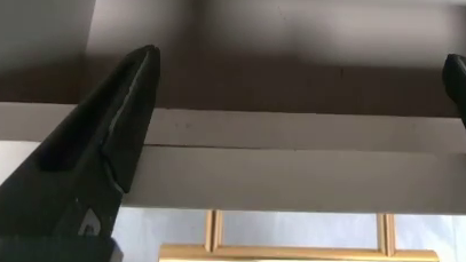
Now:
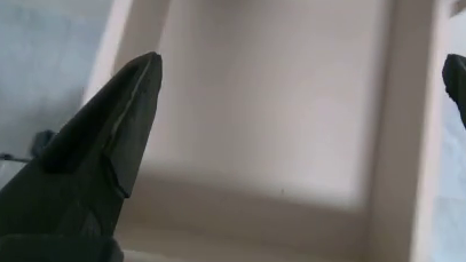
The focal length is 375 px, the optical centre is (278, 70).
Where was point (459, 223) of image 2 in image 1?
out of view
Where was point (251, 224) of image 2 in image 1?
out of view
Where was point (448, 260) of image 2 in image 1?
out of view
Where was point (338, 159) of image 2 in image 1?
out of view
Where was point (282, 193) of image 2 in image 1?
out of view
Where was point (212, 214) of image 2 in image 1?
out of view
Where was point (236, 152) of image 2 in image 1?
out of view
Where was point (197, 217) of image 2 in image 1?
out of view
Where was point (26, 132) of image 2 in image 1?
out of view
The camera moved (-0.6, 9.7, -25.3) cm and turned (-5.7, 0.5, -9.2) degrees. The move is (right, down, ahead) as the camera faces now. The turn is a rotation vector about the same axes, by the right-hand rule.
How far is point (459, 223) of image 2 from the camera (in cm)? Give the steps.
In image 1: out of view, so can't triangulate
Estimated depth ≈ 88.7 cm
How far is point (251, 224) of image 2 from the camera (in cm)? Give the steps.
In image 1: out of view, so can't triangulate
Estimated depth ≈ 49.7 cm
